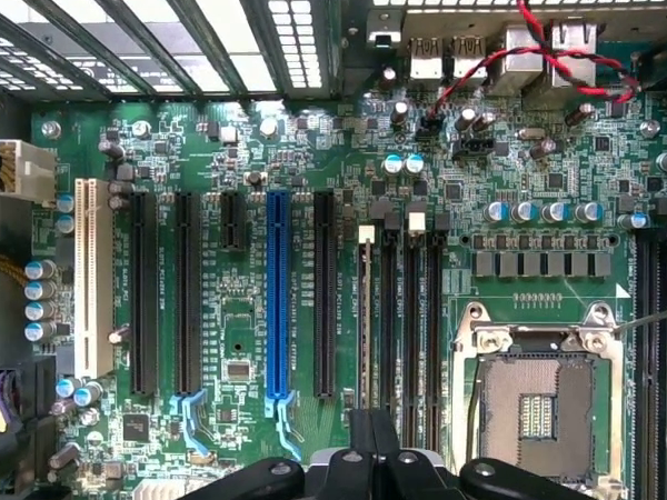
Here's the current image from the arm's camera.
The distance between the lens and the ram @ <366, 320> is 19 centimetres.
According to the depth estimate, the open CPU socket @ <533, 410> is 19 centimetres from the camera.
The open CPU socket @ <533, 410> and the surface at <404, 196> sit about 11 centimetres from each other.
